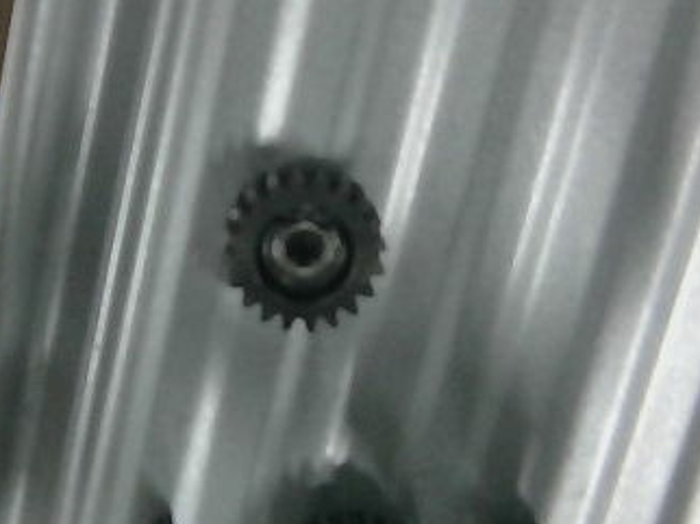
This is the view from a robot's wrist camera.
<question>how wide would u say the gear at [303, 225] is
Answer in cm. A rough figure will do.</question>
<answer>2 centimetres</answer>
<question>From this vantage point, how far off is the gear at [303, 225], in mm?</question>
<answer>134 millimetres</answer>
